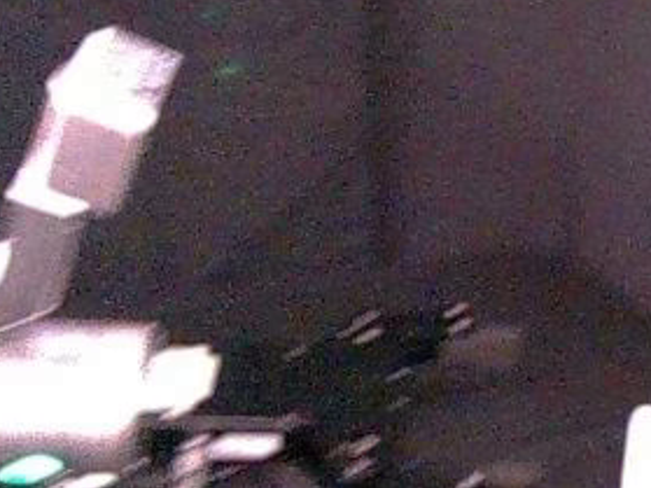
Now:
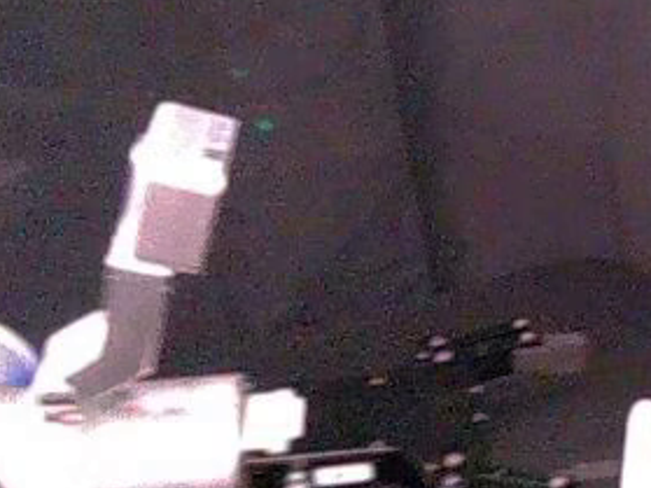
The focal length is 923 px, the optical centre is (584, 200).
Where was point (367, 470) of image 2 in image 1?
[271, 444]
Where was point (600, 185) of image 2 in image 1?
[560, 179]
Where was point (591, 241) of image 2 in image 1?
[543, 234]
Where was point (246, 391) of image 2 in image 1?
[155, 345]
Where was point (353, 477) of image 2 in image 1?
[255, 450]
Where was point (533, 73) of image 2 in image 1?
[506, 55]
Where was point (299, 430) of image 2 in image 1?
[206, 394]
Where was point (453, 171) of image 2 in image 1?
[412, 144]
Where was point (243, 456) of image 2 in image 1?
[140, 415]
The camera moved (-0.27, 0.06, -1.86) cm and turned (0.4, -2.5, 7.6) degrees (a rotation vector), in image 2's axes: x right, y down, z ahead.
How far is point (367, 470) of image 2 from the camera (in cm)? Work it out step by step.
Match in image 1: (271, 444)
Lens distortion: small
Without the rotation = (271, 444) rotated by (-0.4, 2.5, -7.6) degrees = (349, 484)
Shift in x = 349 - 367 = -18 px
Pixels from centre = 349 - 584 = -235 px
Depth = (focal length · move right - pixels from centre · move ahead) / shift = (923 · (-0.27) - (-235) · (-1.86)) / (-18) = (-249.21 - 437.1) / (-18) = -686.31 / (-18) = 38.1 cm
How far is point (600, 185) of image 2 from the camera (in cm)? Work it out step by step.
Match in image 1: (560, 179)
Lens distortion: small
Without the rotation = (560, 179) rotated by (-0.4, 2.5, -7.6) degrees = (598, 186)
Shift in x = 598 - 600 = -2 px, too small to triangulate
Estimated depth ≈ 90.5 cm
